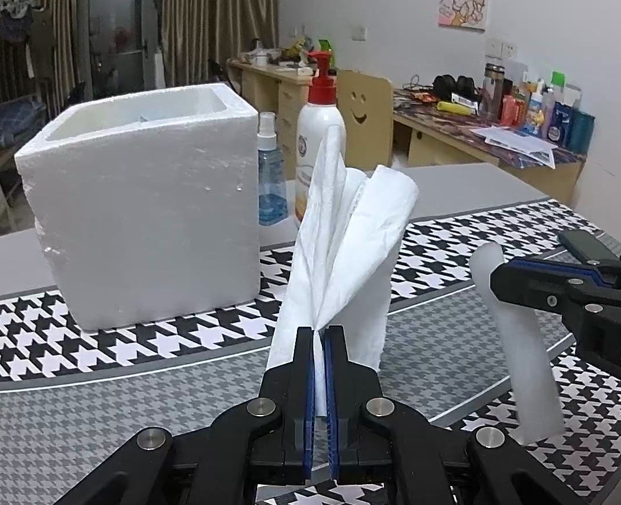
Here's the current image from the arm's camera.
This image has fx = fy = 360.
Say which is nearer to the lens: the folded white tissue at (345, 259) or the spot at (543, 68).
The folded white tissue at (345, 259).

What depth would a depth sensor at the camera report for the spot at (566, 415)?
20.6 centimetres.

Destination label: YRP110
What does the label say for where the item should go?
The destination label says YRP110.

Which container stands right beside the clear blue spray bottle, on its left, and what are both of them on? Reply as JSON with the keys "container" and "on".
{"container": "white foam box", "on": "table"}

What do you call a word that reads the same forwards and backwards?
A palindrome

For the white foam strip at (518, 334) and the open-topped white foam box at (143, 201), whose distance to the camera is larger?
The open-topped white foam box.

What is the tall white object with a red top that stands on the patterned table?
It is a pump bottle with a red pump top.

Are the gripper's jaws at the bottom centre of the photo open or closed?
The jaws are closed, pinching something white between them.

